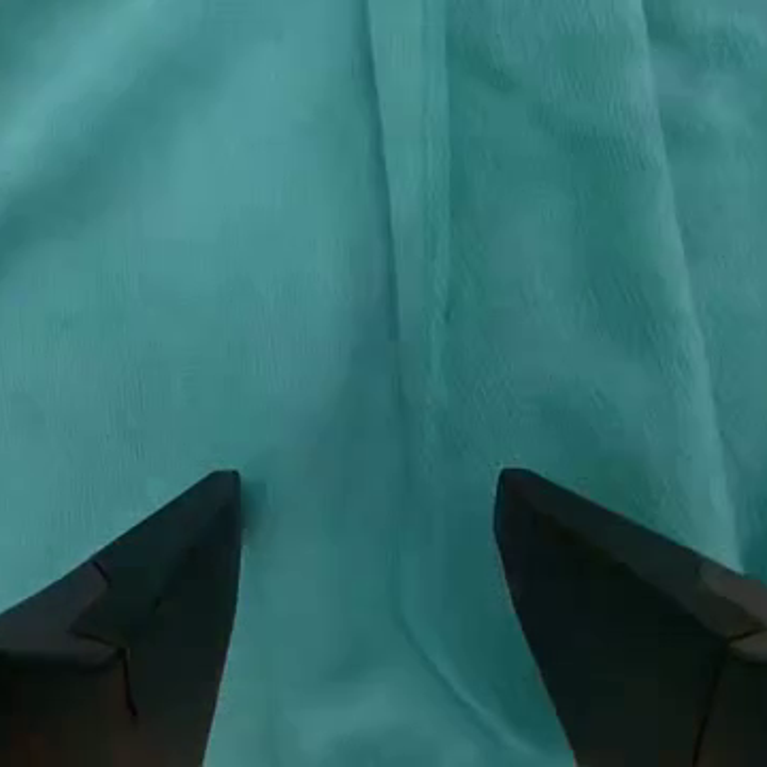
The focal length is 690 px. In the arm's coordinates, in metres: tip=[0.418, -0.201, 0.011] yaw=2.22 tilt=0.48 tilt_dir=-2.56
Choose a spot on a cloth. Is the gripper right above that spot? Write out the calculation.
Cloth: pixel (77, 248)
Where the gripper would land: (376, 501)
Gap right in the image ~ -0.054 m
Gap up in the image ~ 0.045 m
Image right, in the arm's axes = (cos(yaw), sin(yaw)) = (cos(2.22), sin(2.22)) = (-0.605, 0.797)
Image up, in the arm's axes = (-sin(yaw), cos(yaw)) = (-0.797, -0.605)
Move = gap right * image right + gap up * image up = -0.054 * (-0.605, 0.797) + 0.045 * (-0.797, -0.605) = (-0.003, -0.070) m
Target = tip + move = (0.418, -0.201) + (-0.003, -0.070) = (0.415, -0.271) m
Distance to move = sqrt((-0.003)**2 + (-0.070)**2) = 0.070 m
Lined up (within 0.02 m)? 0.070 >= 0.02, so no
